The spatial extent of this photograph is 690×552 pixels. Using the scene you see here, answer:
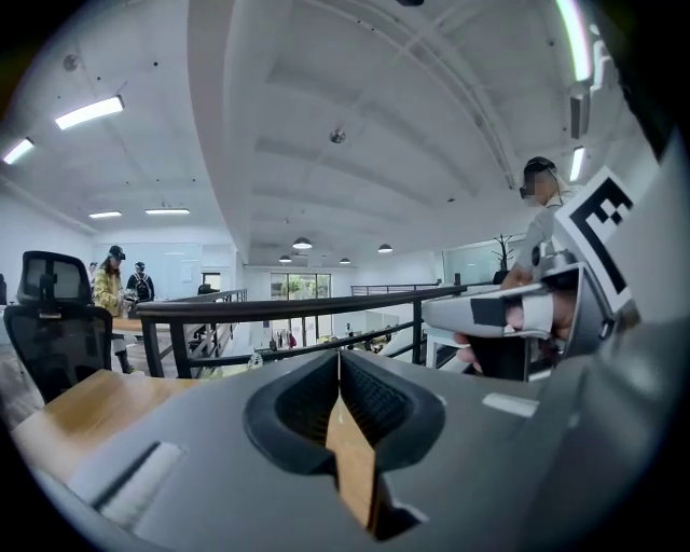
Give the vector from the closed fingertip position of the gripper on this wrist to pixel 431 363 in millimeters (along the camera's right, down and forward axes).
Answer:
(602, 561, 832)

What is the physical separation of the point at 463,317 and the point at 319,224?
6.35 metres

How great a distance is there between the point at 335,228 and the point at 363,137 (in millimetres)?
4031

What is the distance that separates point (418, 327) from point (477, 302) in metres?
1.26

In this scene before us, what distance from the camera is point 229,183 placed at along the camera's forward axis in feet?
5.24

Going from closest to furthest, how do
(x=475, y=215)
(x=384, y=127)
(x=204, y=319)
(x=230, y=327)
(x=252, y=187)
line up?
1. (x=204, y=319)
2. (x=384, y=127)
3. (x=230, y=327)
4. (x=252, y=187)
5. (x=475, y=215)

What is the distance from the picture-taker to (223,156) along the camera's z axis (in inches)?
43.18

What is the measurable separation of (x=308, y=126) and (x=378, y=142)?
1385mm

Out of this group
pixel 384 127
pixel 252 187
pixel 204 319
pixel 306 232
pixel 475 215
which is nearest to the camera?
pixel 204 319

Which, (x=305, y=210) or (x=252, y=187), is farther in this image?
(x=305, y=210)

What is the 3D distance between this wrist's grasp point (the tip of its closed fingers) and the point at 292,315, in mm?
669

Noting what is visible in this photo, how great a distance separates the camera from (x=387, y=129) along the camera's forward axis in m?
2.33

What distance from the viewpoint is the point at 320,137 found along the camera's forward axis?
100.87 inches

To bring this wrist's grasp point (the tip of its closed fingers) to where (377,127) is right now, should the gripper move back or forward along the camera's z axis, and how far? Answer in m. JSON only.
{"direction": "forward", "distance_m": 2.203}

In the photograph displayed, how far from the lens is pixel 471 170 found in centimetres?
317.1

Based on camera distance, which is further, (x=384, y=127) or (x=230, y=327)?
(x=230, y=327)

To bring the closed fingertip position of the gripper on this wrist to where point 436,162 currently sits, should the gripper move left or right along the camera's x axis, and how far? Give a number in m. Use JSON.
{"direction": "right", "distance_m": 2.192}

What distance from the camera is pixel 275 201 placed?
14.376 ft

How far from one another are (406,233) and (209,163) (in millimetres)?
6929

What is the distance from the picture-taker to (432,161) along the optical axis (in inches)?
119.74

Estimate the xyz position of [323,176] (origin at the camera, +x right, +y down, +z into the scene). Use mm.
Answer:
(-444, -2420, 3682)

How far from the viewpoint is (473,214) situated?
458.5 centimetres

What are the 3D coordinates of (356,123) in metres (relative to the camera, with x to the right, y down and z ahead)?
(0.253, -2.633, 2.248)

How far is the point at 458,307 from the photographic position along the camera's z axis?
0.11m

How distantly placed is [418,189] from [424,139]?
1.84 metres

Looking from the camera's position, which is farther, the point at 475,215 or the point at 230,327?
the point at 475,215

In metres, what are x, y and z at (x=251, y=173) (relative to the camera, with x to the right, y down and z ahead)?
(-2.096, -2.344, 3.157)
